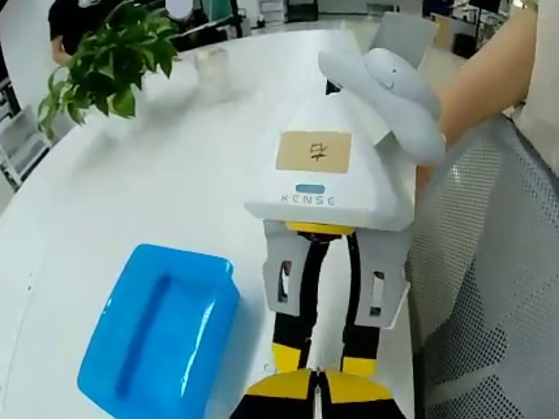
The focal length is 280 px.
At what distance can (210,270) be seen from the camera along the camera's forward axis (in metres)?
0.25

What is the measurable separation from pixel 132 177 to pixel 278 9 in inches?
225.71

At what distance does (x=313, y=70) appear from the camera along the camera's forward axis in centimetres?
72.8

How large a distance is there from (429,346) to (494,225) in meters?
0.14

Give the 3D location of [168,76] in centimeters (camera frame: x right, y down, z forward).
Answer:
(-28.7, -33.6, 59.4)

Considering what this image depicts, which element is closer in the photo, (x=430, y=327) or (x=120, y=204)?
(x=430, y=327)

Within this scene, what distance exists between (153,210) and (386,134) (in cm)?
38.2

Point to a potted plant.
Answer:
(112, 59)

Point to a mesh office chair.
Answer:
(528, 328)

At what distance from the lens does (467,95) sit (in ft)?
0.57

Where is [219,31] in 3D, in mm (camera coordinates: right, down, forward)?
(-422, -1132, 1459)

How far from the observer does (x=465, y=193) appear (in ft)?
0.79

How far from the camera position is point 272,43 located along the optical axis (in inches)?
44.30

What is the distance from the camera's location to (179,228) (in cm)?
35.3

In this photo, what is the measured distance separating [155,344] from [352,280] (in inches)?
8.48

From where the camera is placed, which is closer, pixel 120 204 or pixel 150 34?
pixel 120 204

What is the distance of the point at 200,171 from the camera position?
0.44 metres

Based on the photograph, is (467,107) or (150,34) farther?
(150,34)

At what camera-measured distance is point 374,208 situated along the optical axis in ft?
0.28
